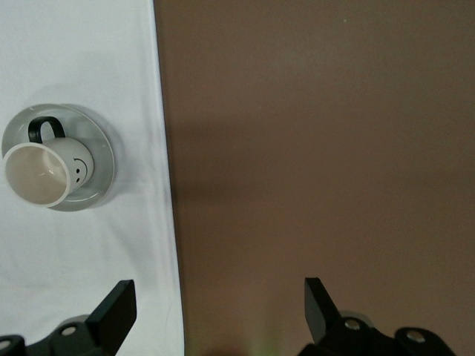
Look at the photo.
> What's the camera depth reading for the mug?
484 mm
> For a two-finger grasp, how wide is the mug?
113 mm
